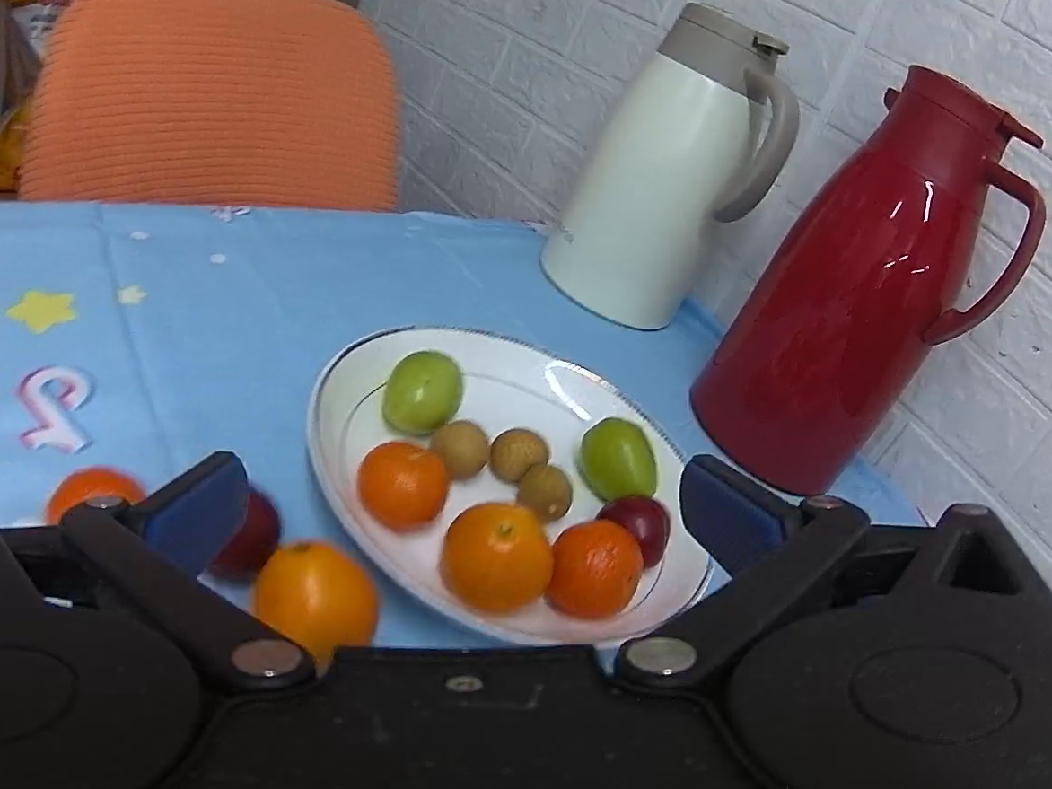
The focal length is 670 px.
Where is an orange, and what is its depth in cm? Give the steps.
Location: (495, 565)
Edges: (441, 557), (552, 557)
Size in the image = 552 − 441 = 111 px
True size ≈ 4.1 cm
Distance from the camera = focal length × true size ÷ size in the image = 670 × 4.1 ÷ 111 = 24.7 cm
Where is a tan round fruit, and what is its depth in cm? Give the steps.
Location: (460, 443)
Edges: (446, 424), (479, 471)
Size in the image = √((479 − 446)² + (471 − 424)²) = 57 px
True size ≈ 2.6 cm
Distance from the camera = focal length × true size ÷ size in the image = 670 × 2.6 ÷ 57 = 30.6 cm
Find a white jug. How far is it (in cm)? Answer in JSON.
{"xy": [679, 160], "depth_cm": 46.5}
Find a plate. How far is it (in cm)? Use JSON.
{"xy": [515, 383], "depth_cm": 37.8}
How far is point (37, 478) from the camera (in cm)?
21.7
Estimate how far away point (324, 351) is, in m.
0.362
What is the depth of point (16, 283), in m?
0.301
